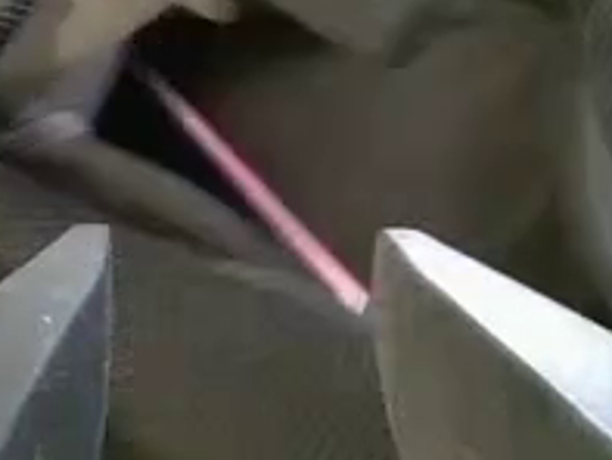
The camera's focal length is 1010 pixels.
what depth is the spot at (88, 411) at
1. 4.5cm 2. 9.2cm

2

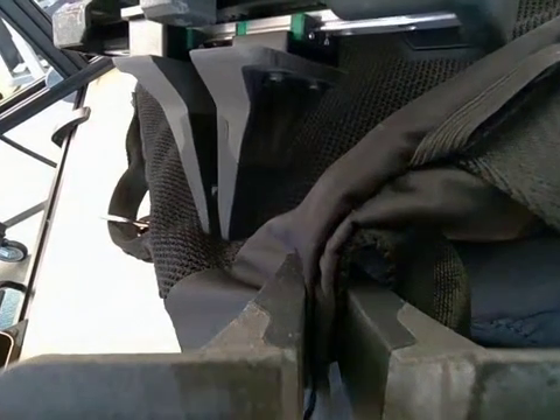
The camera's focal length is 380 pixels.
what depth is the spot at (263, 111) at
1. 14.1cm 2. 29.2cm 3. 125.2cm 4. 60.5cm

1

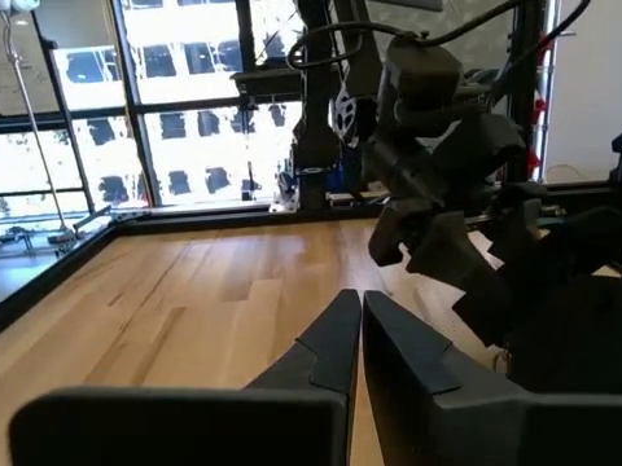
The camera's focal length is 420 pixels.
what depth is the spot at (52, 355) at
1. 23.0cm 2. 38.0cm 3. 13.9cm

2

